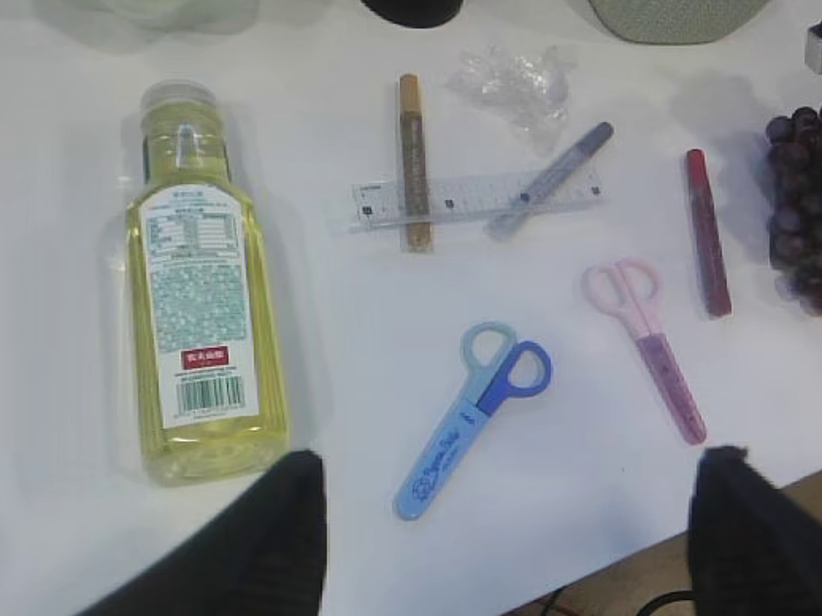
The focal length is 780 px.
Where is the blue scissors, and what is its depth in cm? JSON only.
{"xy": [489, 386], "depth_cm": 42.4}
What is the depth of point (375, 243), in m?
0.453
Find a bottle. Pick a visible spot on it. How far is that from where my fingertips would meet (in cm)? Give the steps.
Where the fingertips would meet: pixel (510, 503), depth ≈ 12.0 cm
Bottle: pixel (207, 354), depth ≈ 33.3 cm
Ahead = object depth − fingertip depth = 33.3 − 12.0 = 21.3 cm
Right of the fingertips ≈ -12.5 cm
Down from the fingertips ≈ -0.7 cm
Distance = √(ahead² + right² + down²) = √(21.3² + (-12.5)² + (-0.7)²) = 24.7 cm
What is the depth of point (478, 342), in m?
0.442
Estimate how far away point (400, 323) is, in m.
0.433
